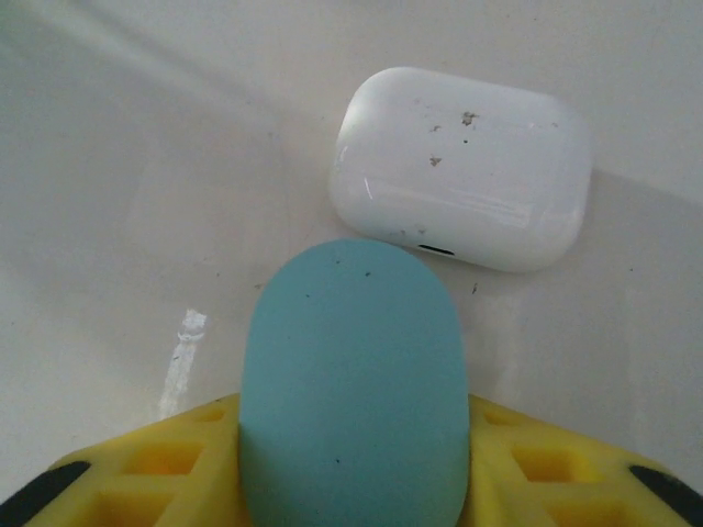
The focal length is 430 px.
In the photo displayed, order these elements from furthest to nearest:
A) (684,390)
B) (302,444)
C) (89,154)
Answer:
(89,154), (684,390), (302,444)

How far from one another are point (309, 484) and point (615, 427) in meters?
0.070

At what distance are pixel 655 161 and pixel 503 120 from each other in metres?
0.051

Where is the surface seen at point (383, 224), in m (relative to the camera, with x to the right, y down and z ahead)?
(0.008, -0.008, 0.096)

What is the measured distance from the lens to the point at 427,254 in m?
0.107

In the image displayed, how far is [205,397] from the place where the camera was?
0.099 m

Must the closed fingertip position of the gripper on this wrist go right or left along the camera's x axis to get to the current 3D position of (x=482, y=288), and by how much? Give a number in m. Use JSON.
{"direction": "right", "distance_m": 0.031}

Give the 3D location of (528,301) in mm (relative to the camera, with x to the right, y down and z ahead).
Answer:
(43, 9, 103)

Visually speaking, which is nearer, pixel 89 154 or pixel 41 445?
pixel 41 445

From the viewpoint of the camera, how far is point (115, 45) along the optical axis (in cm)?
13.6

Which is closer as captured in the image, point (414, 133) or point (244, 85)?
point (414, 133)

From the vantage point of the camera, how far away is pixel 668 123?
0.117 meters

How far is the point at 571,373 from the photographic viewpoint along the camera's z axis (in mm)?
97

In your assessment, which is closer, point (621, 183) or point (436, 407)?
point (436, 407)

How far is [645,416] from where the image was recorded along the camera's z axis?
0.307 feet

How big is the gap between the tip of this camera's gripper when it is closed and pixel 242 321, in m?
0.035

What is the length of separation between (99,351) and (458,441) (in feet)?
0.282

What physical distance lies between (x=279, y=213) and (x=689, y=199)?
10.6 centimetres

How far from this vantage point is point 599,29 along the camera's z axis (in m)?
0.129

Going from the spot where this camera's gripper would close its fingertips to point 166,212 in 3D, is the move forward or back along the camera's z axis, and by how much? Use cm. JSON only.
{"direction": "forward", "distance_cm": 2.2}

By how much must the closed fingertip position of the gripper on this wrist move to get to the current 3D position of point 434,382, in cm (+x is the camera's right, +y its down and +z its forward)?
(1.3, -1.4, -2.1)

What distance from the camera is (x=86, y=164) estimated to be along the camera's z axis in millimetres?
122

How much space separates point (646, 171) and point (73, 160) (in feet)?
0.520

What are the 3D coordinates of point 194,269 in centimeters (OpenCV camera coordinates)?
(-3.9, 0.2, 11.0)

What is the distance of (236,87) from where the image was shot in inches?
5.04

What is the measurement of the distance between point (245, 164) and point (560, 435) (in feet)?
0.321

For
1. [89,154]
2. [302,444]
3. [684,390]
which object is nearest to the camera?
[302,444]
